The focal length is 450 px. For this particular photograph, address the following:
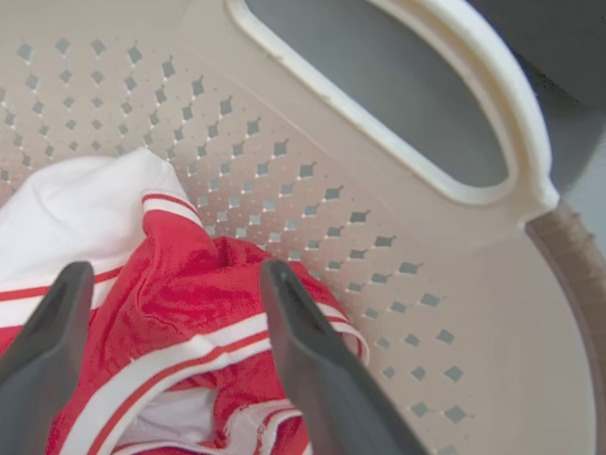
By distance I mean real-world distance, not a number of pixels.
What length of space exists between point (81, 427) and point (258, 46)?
143mm

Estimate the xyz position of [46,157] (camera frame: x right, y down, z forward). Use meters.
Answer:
(-0.113, -0.032, 0.180)

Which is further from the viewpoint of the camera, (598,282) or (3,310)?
(3,310)

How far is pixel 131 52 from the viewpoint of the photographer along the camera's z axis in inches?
5.82

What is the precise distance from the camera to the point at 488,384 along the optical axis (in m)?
0.147

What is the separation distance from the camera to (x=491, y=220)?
0.141 meters

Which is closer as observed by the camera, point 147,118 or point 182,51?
point 182,51

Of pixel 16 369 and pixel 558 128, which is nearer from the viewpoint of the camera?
pixel 16 369

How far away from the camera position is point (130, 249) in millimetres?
176

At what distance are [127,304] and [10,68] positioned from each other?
0.095 m

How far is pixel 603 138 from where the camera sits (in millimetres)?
394

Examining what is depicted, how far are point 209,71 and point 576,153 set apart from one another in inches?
13.04

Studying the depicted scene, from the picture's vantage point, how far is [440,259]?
15.7 cm

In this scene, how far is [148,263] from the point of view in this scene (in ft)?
0.517

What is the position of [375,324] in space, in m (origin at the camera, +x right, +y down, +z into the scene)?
(0.028, 0.039, 0.189)

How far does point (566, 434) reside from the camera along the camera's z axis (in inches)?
4.98

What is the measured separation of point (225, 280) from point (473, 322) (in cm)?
8.2

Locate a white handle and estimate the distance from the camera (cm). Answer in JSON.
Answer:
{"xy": [461, 37], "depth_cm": 11.1}
